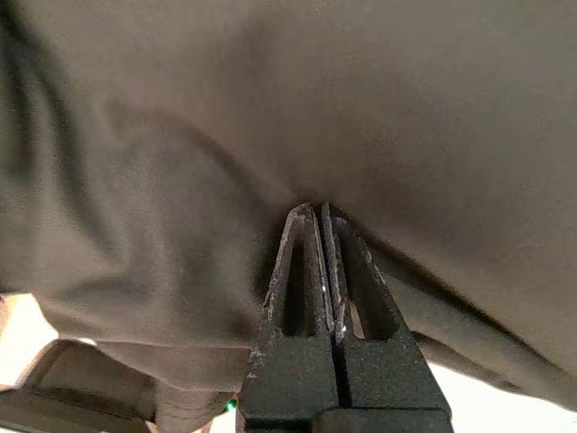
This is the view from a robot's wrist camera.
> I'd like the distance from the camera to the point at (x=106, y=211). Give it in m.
0.151 m
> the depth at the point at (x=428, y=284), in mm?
144 mm
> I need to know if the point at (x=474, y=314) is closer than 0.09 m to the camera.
Nope
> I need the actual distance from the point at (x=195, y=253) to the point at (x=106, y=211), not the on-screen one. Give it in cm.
3.9 cm
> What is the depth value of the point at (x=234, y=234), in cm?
14.6 cm
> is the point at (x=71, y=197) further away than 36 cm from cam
Nope
